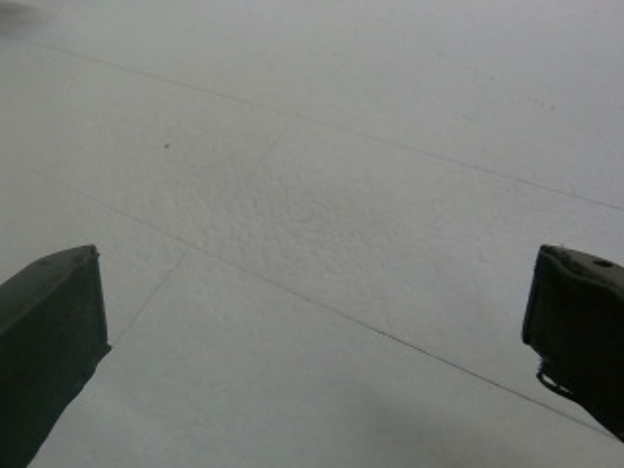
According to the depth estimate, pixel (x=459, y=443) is 5.2 inches from the camera.
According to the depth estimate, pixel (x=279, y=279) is 6.5 inches from the camera.
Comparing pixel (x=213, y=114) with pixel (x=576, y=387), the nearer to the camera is pixel (x=576, y=387).
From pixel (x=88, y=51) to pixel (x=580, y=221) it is 11.8 inches.
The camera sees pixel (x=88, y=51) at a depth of 10.7 inches.
